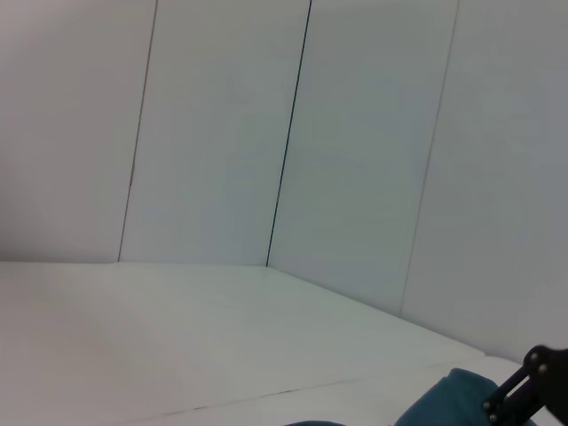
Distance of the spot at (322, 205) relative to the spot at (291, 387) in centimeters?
Approximately 66.9 centimetres.
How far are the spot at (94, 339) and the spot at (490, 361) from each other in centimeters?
Roughly 60.4 centimetres.
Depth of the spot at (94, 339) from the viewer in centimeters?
Its depth is about 64.3 centimetres.
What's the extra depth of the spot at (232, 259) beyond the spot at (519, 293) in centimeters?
37.4 centimetres farther.
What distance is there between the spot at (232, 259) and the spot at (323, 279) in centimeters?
Roughly 22.1 centimetres in a straight line.
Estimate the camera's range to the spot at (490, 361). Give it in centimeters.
About 86.8 centimetres.
